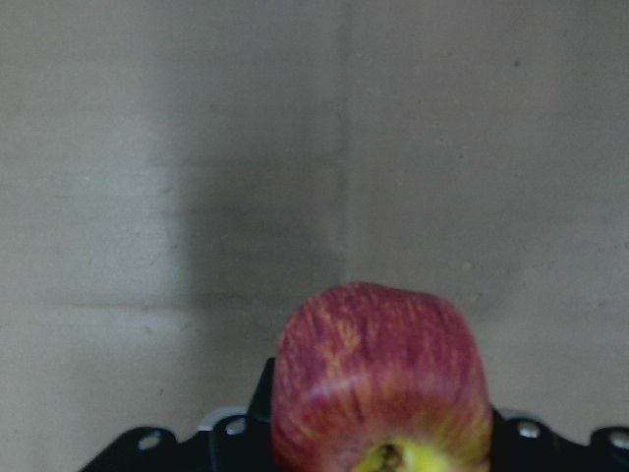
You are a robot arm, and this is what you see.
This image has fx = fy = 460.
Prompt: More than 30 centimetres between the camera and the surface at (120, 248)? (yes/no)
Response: no

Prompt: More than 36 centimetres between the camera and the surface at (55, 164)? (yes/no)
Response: no

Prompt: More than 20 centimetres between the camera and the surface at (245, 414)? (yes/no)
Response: no

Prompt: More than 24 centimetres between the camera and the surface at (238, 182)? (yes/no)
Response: no

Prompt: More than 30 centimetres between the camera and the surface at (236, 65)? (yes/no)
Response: no

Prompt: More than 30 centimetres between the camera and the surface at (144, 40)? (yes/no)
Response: no

